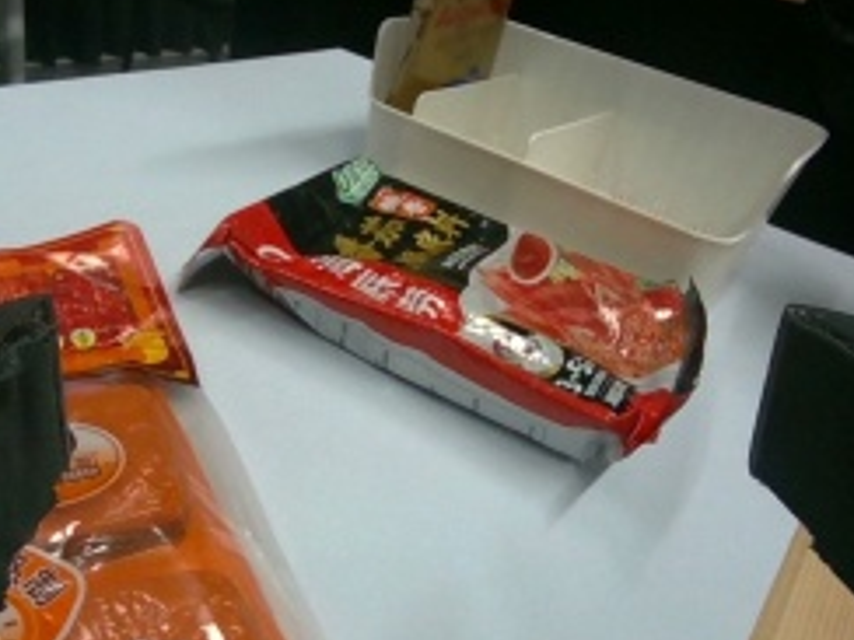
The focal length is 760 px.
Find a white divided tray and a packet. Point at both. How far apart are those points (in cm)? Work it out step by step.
White divided tray: at (600, 152), depth ≈ 48.7 cm
Packet: at (558, 344), depth ≈ 29.4 cm
Difference across the image ≈ 14.1 cm
Depth difference = 48.7 - 29.4 = 19.3 cm
Total distance = sqrt(difference across the image^2 + depth difference^2) = sqrt(14.1^2 + 19.3^2) = 23.9 cm
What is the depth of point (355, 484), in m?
0.254
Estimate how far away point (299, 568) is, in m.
0.221
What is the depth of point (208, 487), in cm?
22.3
